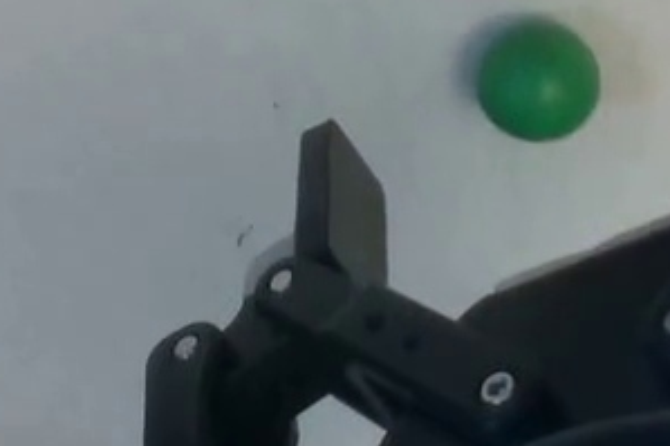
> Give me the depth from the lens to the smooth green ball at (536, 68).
Roughly 47.0 centimetres
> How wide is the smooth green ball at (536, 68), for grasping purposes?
Roughly 4.2 centimetres
